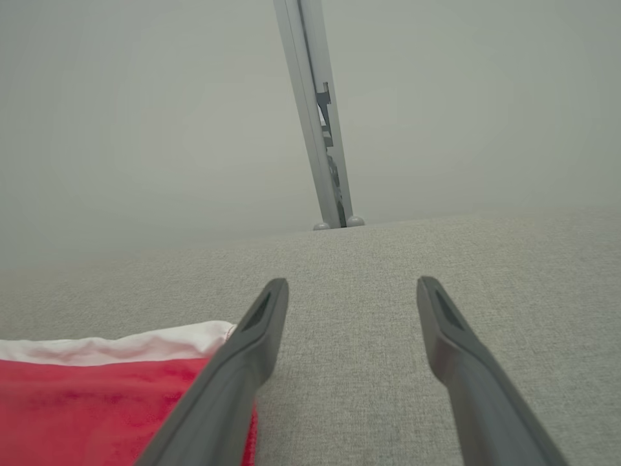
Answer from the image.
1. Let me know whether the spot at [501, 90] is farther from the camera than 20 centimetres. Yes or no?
Yes.
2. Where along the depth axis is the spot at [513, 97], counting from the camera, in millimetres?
531 millimetres.
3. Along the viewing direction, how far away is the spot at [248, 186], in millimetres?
686 millimetres.
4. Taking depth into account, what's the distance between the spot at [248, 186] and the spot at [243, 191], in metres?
0.017 metres.
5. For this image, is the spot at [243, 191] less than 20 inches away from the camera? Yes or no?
No.
